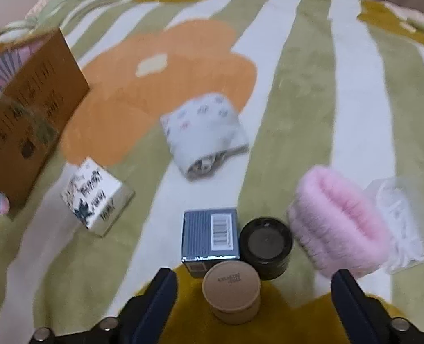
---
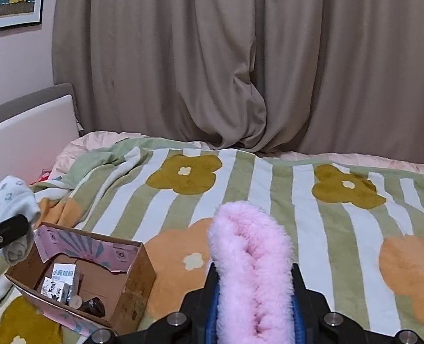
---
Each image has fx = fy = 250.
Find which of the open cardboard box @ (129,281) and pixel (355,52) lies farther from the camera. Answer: Pixel (355,52) is the more distant one.
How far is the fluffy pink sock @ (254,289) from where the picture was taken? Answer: Somewhere near 88mm.
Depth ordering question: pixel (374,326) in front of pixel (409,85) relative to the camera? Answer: Yes
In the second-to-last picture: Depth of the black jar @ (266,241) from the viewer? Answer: It's roughly 154mm from the lens.
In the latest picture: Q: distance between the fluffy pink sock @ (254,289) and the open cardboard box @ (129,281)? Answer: They're about 351mm apart.
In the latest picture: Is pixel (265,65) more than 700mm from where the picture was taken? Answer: Yes
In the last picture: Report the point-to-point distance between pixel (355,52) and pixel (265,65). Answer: Roughly 394mm in a straight line.
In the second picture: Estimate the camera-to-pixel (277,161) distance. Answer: Close to 940mm.
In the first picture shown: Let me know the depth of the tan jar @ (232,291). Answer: It's 130mm away.
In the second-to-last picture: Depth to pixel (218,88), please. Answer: Roughly 264mm.
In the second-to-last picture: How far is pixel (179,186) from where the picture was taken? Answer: 207mm, roughly.
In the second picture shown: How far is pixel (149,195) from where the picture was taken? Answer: Maybe 748mm.
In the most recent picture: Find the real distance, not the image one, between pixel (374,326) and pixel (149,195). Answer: Close to 678mm.
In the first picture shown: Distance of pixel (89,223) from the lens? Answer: Roughly 179mm.
